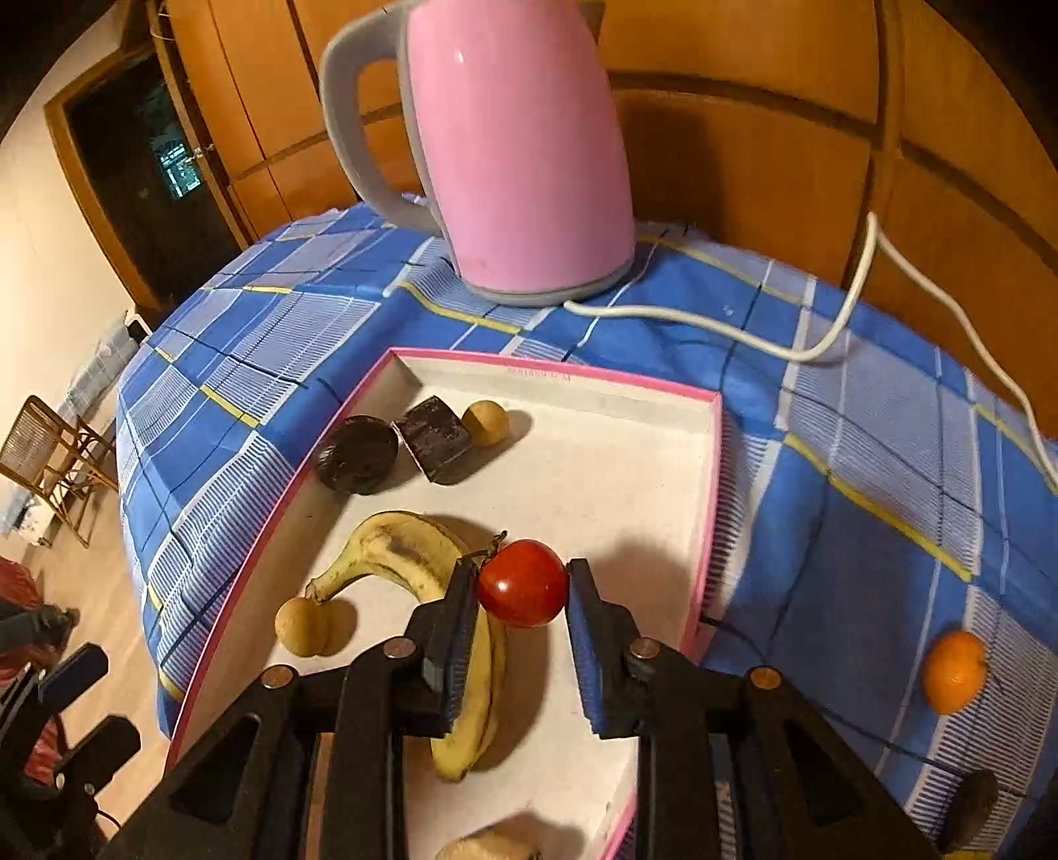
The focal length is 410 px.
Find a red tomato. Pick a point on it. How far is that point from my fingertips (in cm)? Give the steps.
Where the fingertips would meet: at (524, 574), depth: about 12.9 cm
Red tomato: at (523, 591), depth: about 10.7 cm
Ahead = object depth - fingertip depth = 10.7 - 12.9 = -2.2 cm
Right of the fingertips: about 0.0 cm
Down from the fingertips: about -0.1 cm
Straight-line distance = sqrt(ahead^2 + right^2 + down^2) = sqrt((-2.2)^2 + 0.0^2 + (-0.1)^2) = 2.2 cm
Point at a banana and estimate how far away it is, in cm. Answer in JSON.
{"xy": [410, 550], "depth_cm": 15.5}
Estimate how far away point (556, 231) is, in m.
0.228
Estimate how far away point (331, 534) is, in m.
0.195
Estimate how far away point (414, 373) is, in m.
0.240
